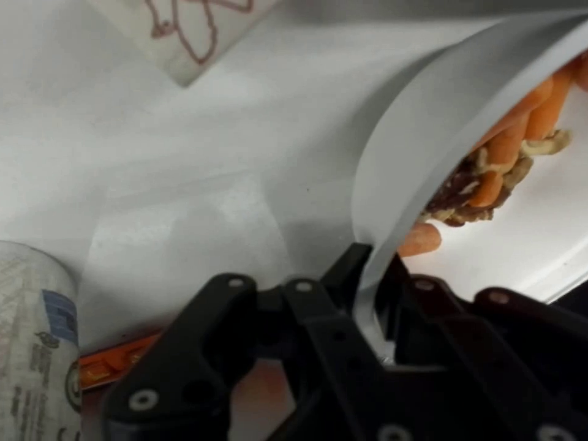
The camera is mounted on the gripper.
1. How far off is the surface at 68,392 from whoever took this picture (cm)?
The camera is 14.9 cm from the surface at 68,392.
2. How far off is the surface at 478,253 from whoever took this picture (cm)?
The camera is 24.5 cm from the surface at 478,253.
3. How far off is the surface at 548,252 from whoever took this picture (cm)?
The camera is 24.3 cm from the surface at 548,252.
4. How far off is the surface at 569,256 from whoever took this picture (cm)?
The camera is 24.1 cm from the surface at 569,256.
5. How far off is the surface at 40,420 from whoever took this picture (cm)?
The camera is 13.0 cm from the surface at 40,420.
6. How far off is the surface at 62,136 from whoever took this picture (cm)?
The camera is 15.3 cm from the surface at 62,136.
